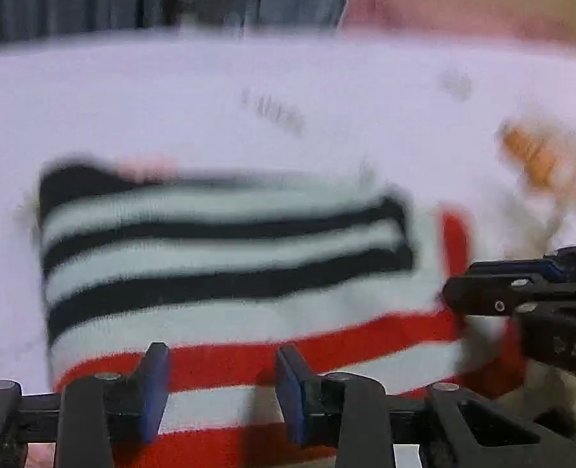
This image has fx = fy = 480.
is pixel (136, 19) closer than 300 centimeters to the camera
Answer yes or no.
Yes.

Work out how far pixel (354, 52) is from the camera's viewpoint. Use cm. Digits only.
45.2

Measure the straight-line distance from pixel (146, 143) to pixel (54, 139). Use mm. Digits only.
62

